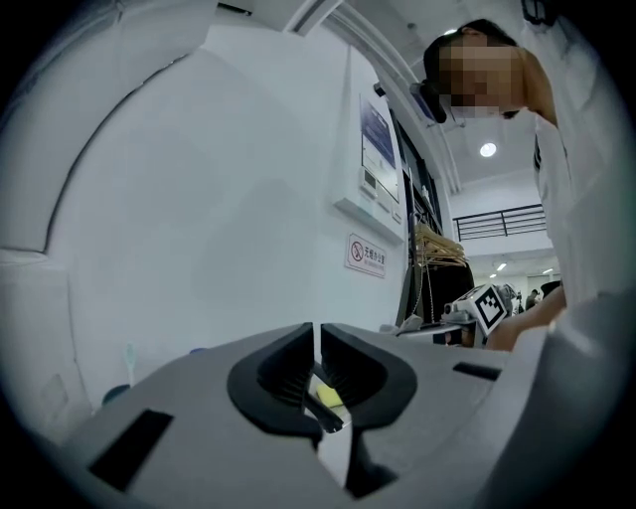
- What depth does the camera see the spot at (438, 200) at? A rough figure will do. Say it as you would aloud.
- three hundred seventy-six centimetres
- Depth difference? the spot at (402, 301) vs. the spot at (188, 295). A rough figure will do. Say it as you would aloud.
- forty centimetres
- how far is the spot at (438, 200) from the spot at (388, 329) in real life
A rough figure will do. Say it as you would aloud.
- five hundred thirty-nine centimetres
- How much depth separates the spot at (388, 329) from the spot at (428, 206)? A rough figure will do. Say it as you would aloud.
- two hundred centimetres
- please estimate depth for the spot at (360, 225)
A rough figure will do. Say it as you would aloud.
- fifty-one centimetres
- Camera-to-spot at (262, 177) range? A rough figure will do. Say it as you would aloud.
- thirty centimetres
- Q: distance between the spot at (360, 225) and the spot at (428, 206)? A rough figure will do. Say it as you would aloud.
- two hundred sixty-two centimetres
